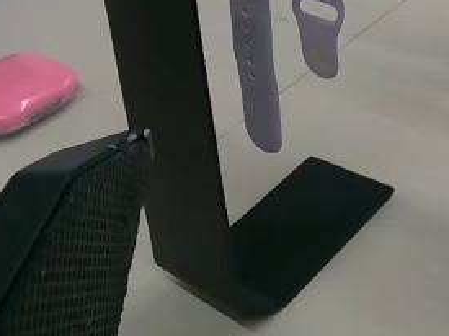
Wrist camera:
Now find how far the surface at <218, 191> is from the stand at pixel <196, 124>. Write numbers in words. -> three centimetres
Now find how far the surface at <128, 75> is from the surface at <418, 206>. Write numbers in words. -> eighteen centimetres
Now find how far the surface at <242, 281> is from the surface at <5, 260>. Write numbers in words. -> twenty-four centimetres
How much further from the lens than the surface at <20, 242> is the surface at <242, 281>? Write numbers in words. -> twenty-three centimetres
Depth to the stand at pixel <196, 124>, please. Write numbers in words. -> twenty-two centimetres
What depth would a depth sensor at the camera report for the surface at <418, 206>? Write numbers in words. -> thirty-three centimetres
